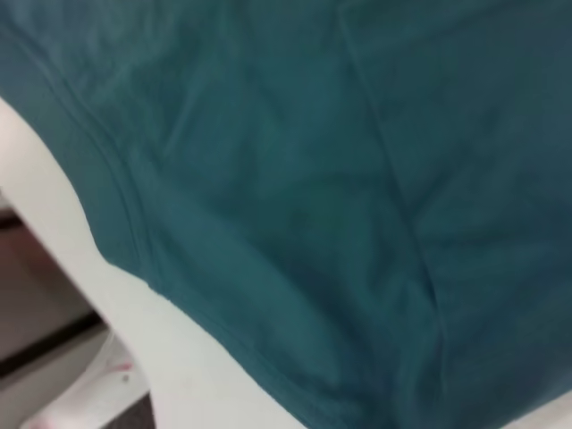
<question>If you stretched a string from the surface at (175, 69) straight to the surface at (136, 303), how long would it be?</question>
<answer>approx 0.101 m</answer>
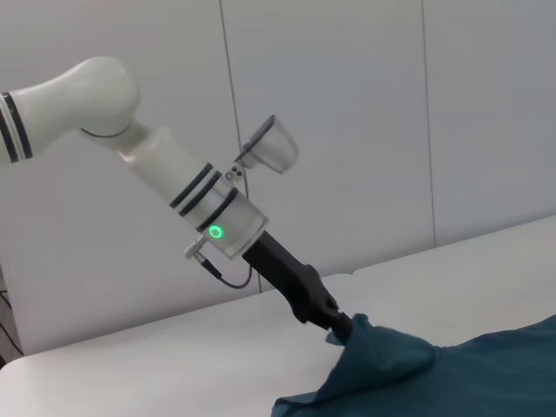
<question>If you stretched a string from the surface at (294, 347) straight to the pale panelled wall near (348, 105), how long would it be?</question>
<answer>approx 0.415 m</answer>
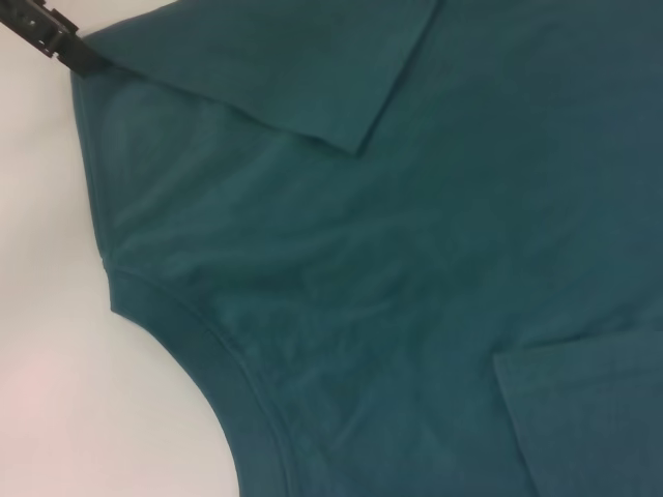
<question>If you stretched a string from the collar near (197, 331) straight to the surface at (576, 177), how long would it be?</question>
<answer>approx 0.222 m</answer>
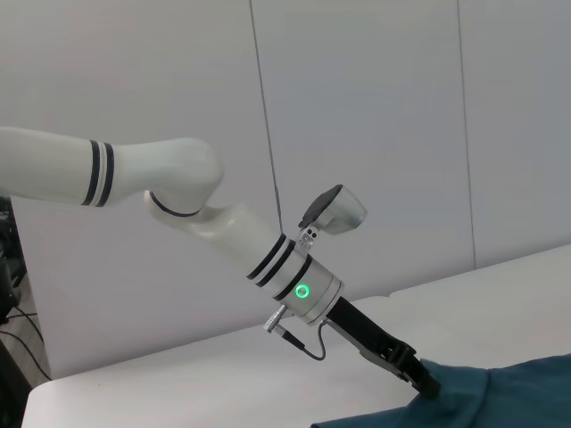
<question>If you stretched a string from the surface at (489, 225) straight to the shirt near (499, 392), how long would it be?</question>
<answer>approx 0.448 m</answer>
